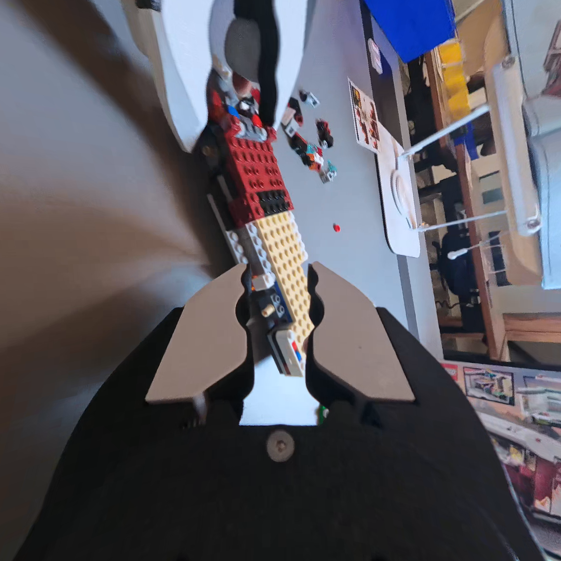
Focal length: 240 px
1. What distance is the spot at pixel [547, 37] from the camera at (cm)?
Approximately 26.1 cm.
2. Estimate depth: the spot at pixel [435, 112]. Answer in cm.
Roughly 138.6 cm from the viewpoint.
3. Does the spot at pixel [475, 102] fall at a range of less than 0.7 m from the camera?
No.
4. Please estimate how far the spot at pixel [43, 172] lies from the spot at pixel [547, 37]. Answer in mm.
It's about 483 mm.
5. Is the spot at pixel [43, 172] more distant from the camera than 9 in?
No.
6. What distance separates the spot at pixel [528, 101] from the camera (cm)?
I'd estimate 27.4 cm.
